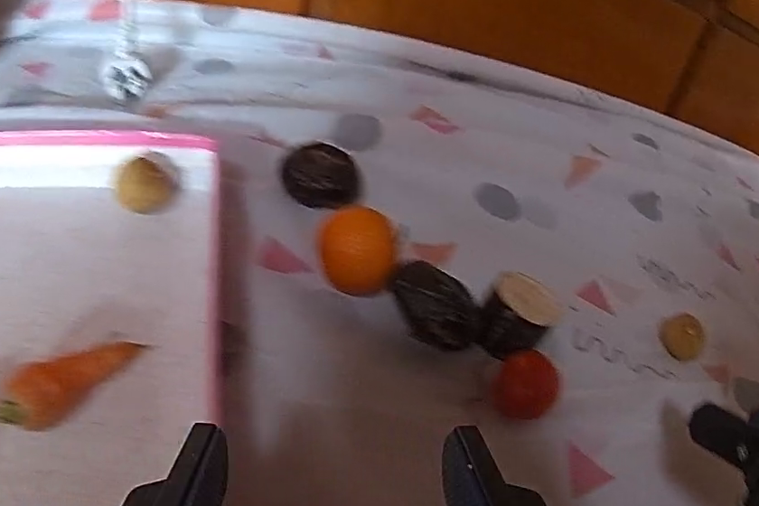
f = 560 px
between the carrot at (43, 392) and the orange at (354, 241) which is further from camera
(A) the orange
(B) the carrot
A
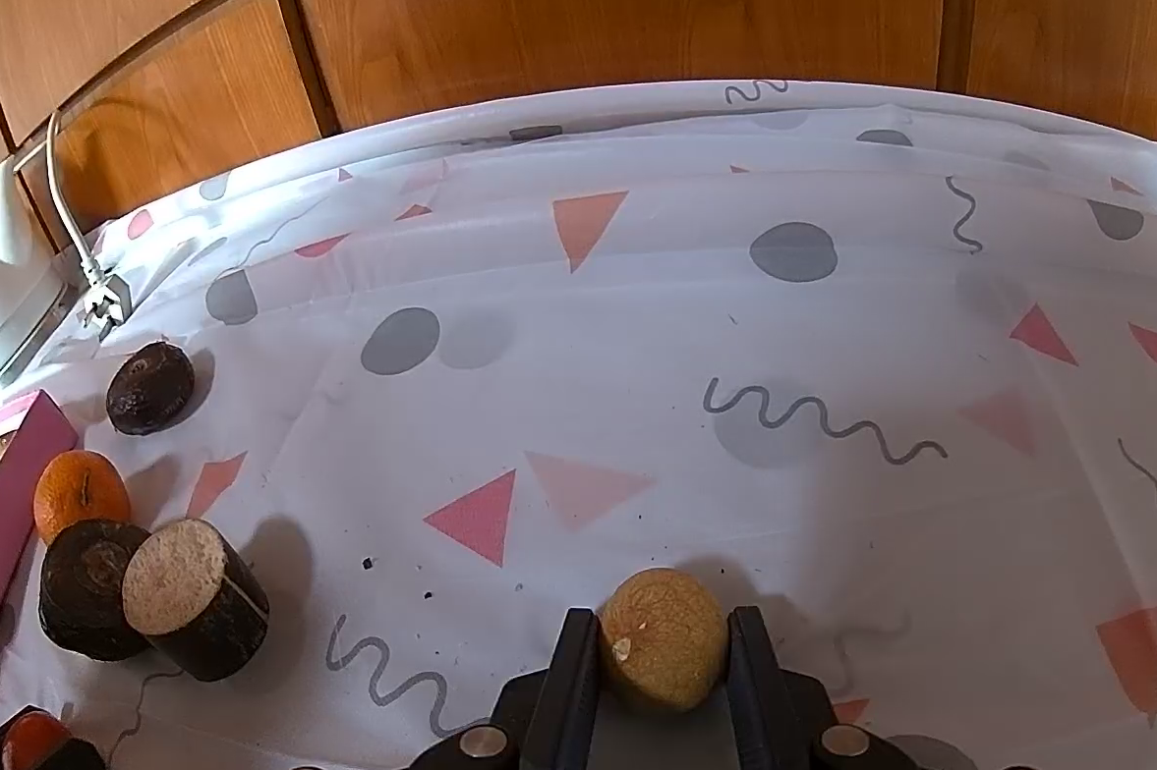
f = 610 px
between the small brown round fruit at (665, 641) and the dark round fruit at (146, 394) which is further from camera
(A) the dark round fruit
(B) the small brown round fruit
A
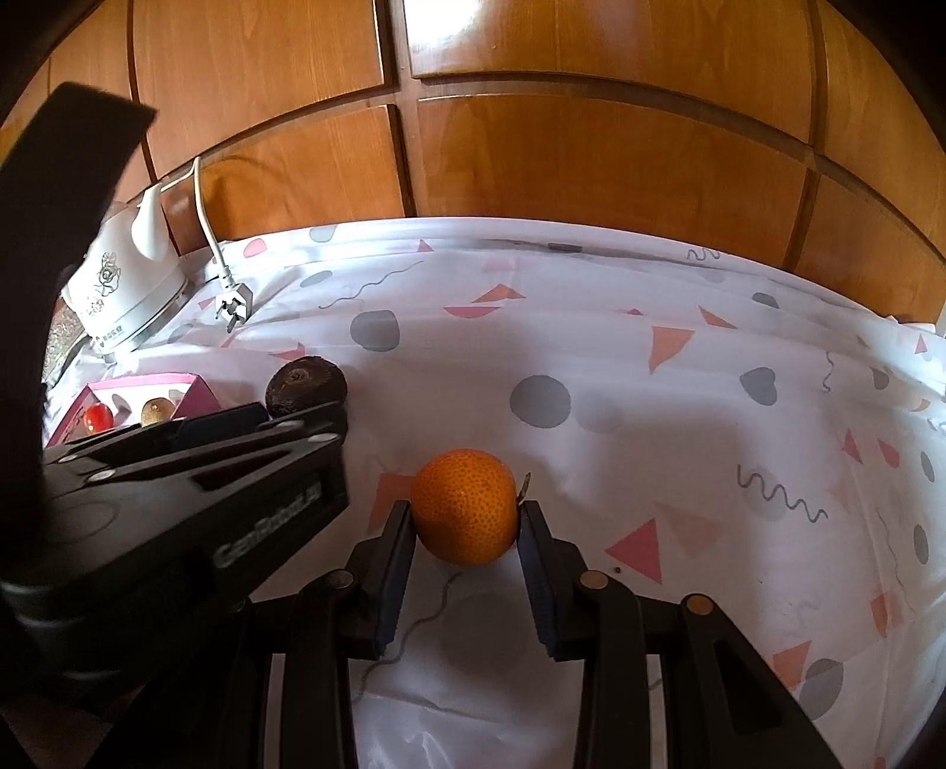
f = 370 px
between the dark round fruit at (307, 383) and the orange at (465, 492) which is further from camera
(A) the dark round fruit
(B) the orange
A
